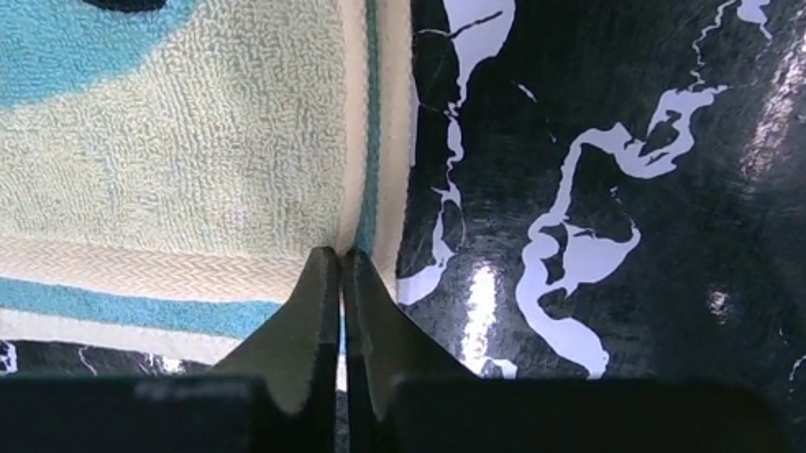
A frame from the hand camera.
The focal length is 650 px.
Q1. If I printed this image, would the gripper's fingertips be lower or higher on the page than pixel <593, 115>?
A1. lower

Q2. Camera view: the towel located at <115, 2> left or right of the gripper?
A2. left

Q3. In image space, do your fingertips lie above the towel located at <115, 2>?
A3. no

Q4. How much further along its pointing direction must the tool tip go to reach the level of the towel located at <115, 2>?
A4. 27 mm

